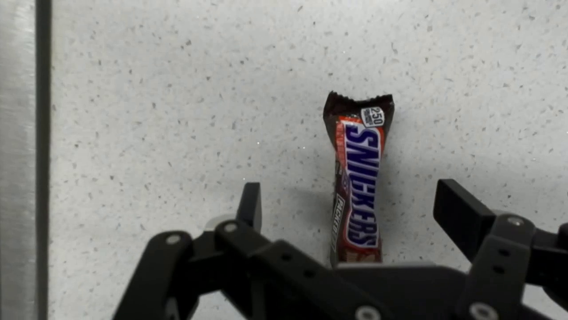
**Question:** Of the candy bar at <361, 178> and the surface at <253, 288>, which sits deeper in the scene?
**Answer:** candy bar at <361, 178>

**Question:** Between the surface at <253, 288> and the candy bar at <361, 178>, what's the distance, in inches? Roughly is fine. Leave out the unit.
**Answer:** 4

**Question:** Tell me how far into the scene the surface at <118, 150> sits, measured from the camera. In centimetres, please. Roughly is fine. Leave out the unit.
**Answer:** 19

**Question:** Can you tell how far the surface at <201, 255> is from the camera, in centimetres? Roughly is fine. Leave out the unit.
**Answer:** 11

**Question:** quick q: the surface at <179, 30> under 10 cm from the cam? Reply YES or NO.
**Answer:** NO.

